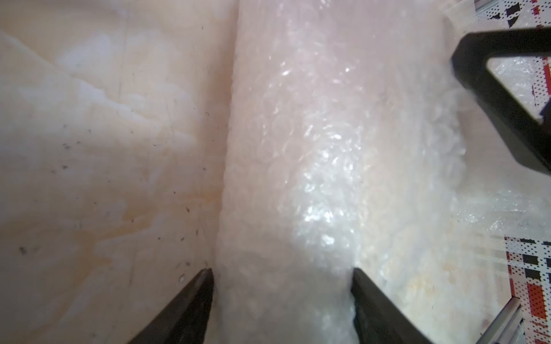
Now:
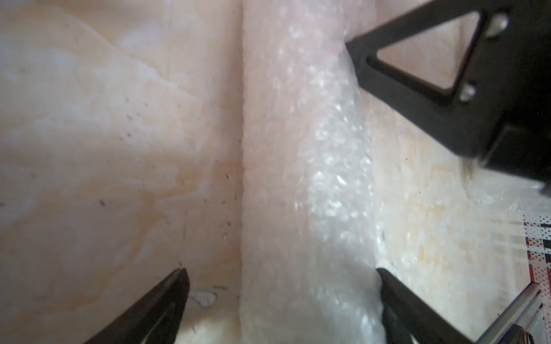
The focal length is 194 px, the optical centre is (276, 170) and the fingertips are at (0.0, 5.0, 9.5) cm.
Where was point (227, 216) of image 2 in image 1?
[186, 254]
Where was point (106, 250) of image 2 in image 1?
[26, 307]
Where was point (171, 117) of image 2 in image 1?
[120, 144]
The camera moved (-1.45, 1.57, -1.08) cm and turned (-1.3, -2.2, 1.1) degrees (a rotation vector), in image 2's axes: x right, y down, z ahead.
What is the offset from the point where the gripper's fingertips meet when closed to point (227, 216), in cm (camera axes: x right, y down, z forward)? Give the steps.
In image 1: (186, 254)
Lens distortion: small
Corrected for the turn = (186, 254) rotated by (1.3, 2.2, -1.1) degrees = (197, 249)
Parallax in y = 249 − 216 = 33 px
Pixels from centre = 249 − 170 = 79 px
Depth = (focal length × move down − pixels from centre × move ahead) ÷ parallax = (194 × 1.57 − 79 × (-1.08)) ÷ 33 = (304.58 − (-85.32)) ÷ 33 = 389.9 ÷ 33 = 11.8 cm
Right of the camera ≈ -3.0 cm
Down from the camera ≈ 2.6 cm
From the fingertips = (right, down, depth) − fingertips = (-3.0, 2.6, 11.8) − (0.0, 5.0, 9.5) = (-3.0, -2.4, 2.3) cm
Between the fingers? no
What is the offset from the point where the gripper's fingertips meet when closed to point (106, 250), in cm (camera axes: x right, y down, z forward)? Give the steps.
In image 1: (26, 307)
Lens distortion: small
Corrected for the turn = (26, 307) rotated by (1.3, 2.2, -1.1) degrees = (51, 299)
Parallax in x = 51 − 106 = -55 px
Pixels from centre = 51 − 276 = -225 px
Depth = (focal length × move right − pixels from centre × move ahead) ÷ parallax = (194 × (-1.45) − (-225) × (-1.08)) ÷ (-55) = (-281.3 − 243) ÷ (-55) = -524.3 ÷ (-55) = 9.5 cm
Right of the camera ≈ -8.5 cm
Down from the camera ≈ 3.7 cm
From the fingertips = (right, down, depth) − fingertips = (-8.5, 3.7, 9.5) − (0.0, 5.0, 9.5) = (-8.5, -1.3, 0.0) cm
Between the fingers? no
